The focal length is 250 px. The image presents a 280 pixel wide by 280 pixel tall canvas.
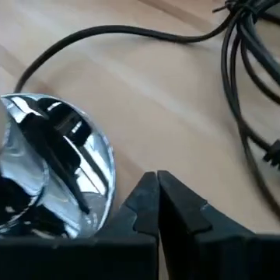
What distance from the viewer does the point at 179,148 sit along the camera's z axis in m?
0.133

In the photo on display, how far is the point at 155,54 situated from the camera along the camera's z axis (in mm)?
175

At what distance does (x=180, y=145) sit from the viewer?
13.3 centimetres

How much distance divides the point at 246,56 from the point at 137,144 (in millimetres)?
94

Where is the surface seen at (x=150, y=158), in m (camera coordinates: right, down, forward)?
(0.005, 0.009, 0.131)

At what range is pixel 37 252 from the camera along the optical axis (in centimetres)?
3.5

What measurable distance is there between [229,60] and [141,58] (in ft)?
0.188

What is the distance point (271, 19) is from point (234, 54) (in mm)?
53

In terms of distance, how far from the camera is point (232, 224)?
0.206 feet

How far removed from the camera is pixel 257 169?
12.2cm

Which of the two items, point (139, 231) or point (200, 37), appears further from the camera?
point (200, 37)

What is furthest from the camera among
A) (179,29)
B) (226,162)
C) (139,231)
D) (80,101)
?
(179,29)

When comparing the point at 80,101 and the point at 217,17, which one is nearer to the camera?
the point at 80,101

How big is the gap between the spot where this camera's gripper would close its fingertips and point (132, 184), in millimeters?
20

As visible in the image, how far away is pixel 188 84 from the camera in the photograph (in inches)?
6.17

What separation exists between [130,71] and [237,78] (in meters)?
0.067

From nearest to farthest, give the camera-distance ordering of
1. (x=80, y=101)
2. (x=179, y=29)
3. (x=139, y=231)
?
1. (x=139, y=231)
2. (x=80, y=101)
3. (x=179, y=29)

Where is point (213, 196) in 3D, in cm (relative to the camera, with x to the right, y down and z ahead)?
(3.4, 2.6, 11.9)

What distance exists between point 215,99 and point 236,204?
62 mm

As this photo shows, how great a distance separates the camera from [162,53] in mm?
176

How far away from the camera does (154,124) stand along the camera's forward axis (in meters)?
0.142

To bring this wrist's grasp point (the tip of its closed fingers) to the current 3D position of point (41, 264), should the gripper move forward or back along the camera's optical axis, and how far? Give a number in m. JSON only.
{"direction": "back", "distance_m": 0.073}

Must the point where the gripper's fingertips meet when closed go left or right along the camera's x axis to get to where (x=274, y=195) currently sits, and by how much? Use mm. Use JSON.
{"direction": "right", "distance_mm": 52}

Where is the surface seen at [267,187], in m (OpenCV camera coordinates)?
(0.059, 0.022, 0.118)

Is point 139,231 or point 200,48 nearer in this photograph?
point 139,231

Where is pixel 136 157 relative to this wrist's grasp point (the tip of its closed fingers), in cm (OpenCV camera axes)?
(-1.1, -1.0, 2.3)
